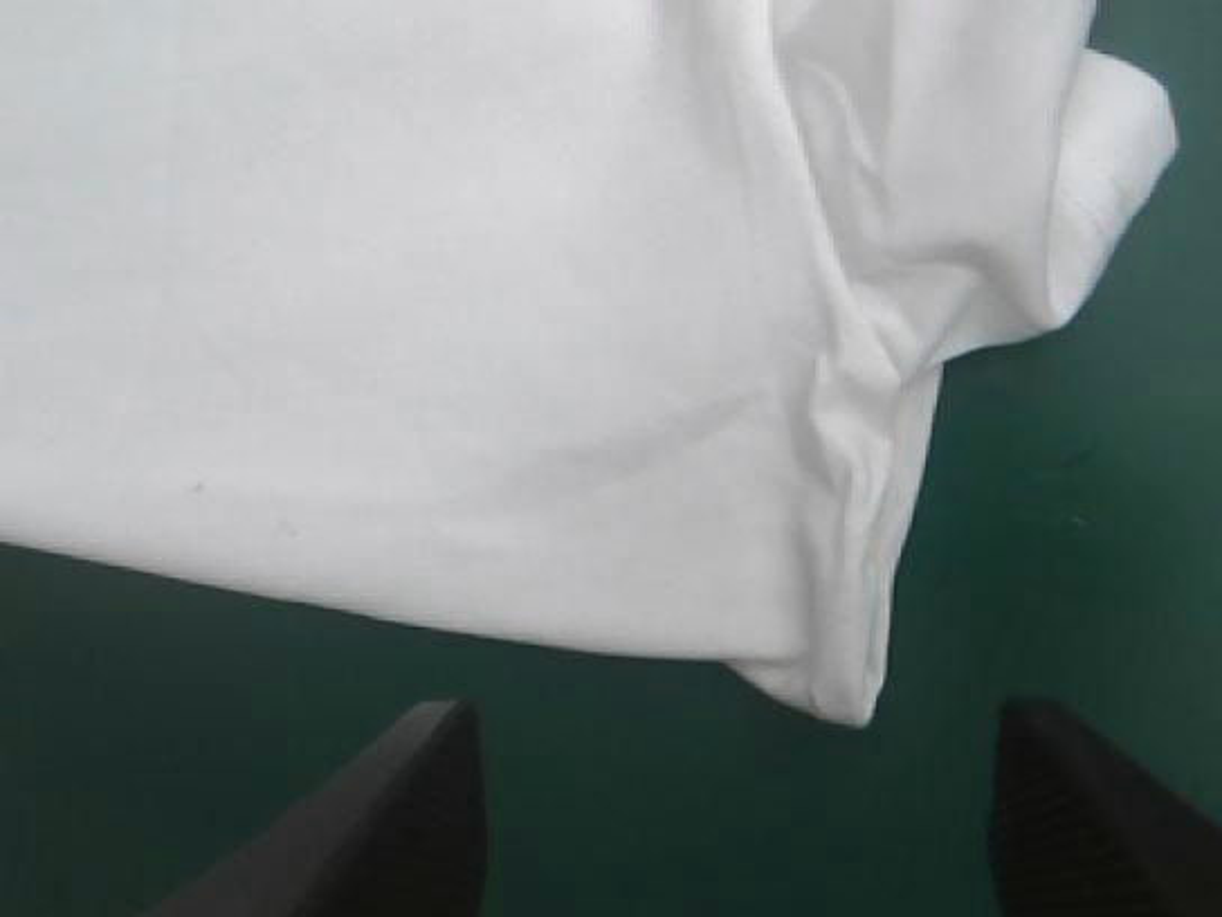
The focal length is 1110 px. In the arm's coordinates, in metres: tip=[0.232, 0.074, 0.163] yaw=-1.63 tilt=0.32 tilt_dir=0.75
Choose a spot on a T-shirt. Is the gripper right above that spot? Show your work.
T-shirt: pixel (526, 320)
Where the gripper would land: (817, 622)
Gap right in the image ≈ -0.058 m
Gap up in the image ≈ 0.050 m
Image right, in the arm's axes = (cos(yaw), sin(yaw)) = (cos(-1.63), sin(-1.63)) = (-0.059, -0.998)
Image up, in the arm's axes = (-sin(yaw), cos(yaw)) = (0.998, -0.059)
Move = gap right · image right + gap up · image up = -0.058 · (-0.059, -0.998) + 0.050 · (0.998, -0.059) = (0.053, 0.055) m
Goal = tip + move = (0.232, 0.074) + (0.053, 0.055) = (0.285, 0.129) m
Distance to move = √(0.053² + 0.055²) = 0.076 m
Lined up (within 0.02 m)? 0.076 ≥ 0.02, so no
